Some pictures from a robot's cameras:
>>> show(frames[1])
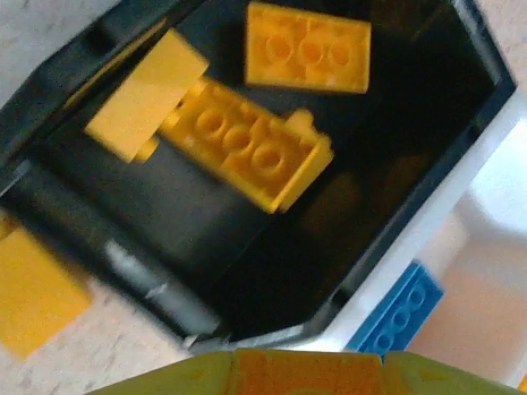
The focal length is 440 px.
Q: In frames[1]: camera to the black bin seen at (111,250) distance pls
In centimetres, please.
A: It's roughly 16.3 centimeters from the lens.
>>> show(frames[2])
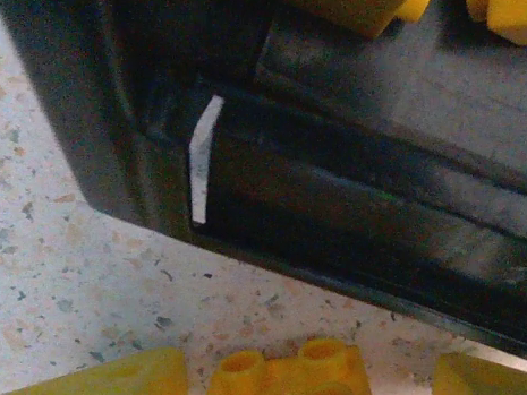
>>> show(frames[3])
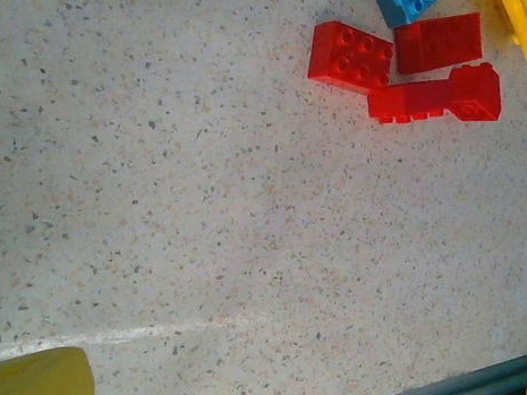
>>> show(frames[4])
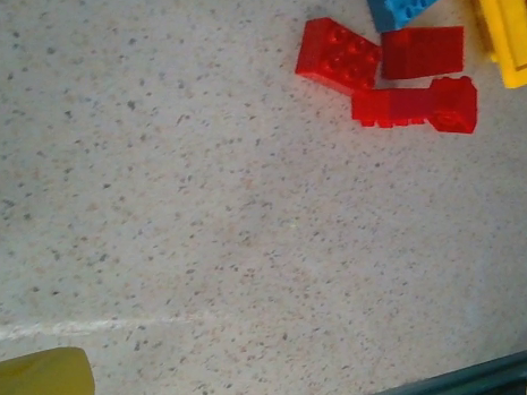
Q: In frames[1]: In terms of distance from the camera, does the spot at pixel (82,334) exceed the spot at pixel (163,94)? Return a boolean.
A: true
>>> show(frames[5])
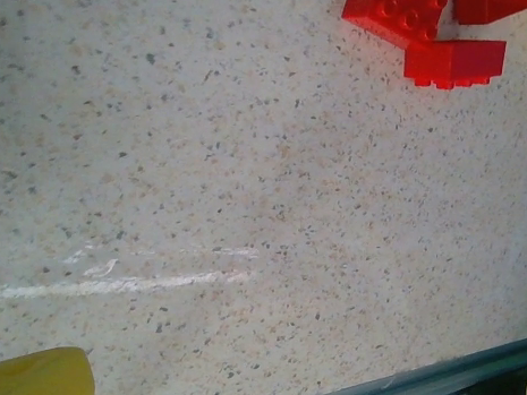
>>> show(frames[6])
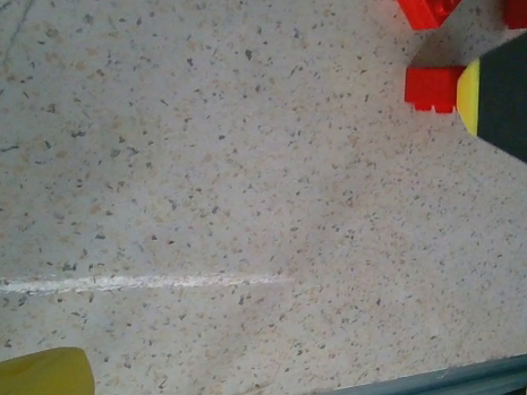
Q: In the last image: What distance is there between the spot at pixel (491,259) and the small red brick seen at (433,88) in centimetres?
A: Roughly 16.7 centimeters.
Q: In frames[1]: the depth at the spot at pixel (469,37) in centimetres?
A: Somewhere near 17.5 centimeters.
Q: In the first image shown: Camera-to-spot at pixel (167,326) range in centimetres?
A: Approximately 17.7 centimeters.
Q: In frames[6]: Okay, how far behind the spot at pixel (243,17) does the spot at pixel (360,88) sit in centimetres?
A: The spot at pixel (360,88) is 3.7 centimeters farther back.
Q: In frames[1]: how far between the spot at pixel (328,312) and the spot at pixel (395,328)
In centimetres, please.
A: Approximately 10.1 centimeters.
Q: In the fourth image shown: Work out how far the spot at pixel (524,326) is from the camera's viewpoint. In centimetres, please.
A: 51.4 centimeters.
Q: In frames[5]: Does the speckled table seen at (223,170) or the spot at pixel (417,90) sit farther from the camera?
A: Looks like the spot at pixel (417,90).
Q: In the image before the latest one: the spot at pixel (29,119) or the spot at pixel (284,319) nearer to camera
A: It looks like the spot at pixel (29,119) is nearer.
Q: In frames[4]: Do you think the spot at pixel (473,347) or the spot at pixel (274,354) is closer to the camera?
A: The spot at pixel (274,354), by the look of it.
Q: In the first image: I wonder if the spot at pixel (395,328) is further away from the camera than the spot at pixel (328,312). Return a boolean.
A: true
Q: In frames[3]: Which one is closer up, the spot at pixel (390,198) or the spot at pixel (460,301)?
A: The closer one is the spot at pixel (390,198).
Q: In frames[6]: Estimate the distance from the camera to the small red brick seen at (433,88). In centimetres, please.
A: Its depth is about 23.6 centimeters.
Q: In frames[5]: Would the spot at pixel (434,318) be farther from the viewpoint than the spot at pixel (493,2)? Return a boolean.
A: true
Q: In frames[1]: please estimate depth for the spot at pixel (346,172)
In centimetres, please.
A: Depth: 21.6 centimeters.
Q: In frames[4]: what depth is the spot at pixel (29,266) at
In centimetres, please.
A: Its depth is about 20.3 centimeters.
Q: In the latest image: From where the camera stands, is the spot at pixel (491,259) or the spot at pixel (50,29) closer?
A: The spot at pixel (50,29).
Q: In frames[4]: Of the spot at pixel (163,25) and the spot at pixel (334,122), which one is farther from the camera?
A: That's the spot at pixel (334,122).
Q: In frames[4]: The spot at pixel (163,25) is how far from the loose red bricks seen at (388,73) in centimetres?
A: My estimate is 15.3 centimeters.
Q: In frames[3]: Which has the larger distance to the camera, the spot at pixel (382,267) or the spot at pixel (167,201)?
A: The more distant is the spot at pixel (382,267).
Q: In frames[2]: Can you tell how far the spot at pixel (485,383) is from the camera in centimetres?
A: Looks like 7.1 centimeters.
